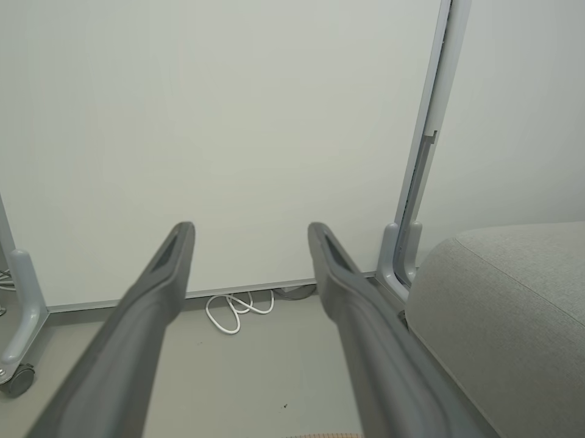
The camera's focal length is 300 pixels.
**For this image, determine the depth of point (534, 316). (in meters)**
0.446 m.

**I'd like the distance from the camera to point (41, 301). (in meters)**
0.657 m.

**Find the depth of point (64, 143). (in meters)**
0.547 m.

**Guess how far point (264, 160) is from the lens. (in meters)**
0.692 m.

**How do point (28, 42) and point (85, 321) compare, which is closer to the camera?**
Point (28, 42).

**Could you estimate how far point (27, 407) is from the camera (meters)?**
0.528 m.

